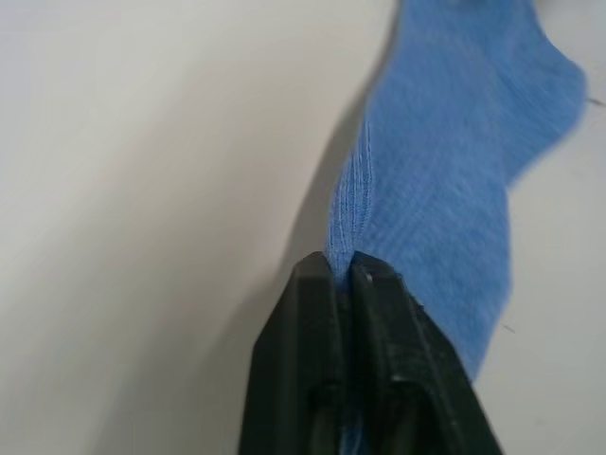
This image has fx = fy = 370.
**How much distance separates the camera from pixel (461, 180)? Tell me briefly.**
Somewhere near 5.1 inches.

**Who is nearer to the camera, pixel (421, 178) or pixel (472, 50)? Tell me briefly.**
Going with pixel (421, 178).

**Where along the depth axis is pixel (320, 109), counting from the camera? Tell me briefly.**
Looks like 6.0 inches.

**Depth estimate for pixel (191, 169), please. Tell me briefly.**
The depth is 5.5 inches.

**Report the point-to-point distance between pixel (421, 178) and pixel (461, 180). Tell me briefly.**
They're about 0.6 inches apart.

